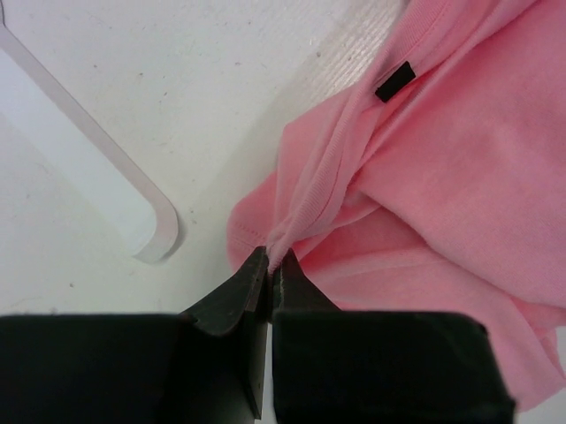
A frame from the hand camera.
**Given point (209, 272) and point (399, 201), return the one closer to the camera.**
point (399, 201)

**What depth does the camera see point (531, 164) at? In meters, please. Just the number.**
0.152

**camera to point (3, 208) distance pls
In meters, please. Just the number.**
0.224

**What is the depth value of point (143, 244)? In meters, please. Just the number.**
0.186

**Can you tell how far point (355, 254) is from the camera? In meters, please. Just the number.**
0.178

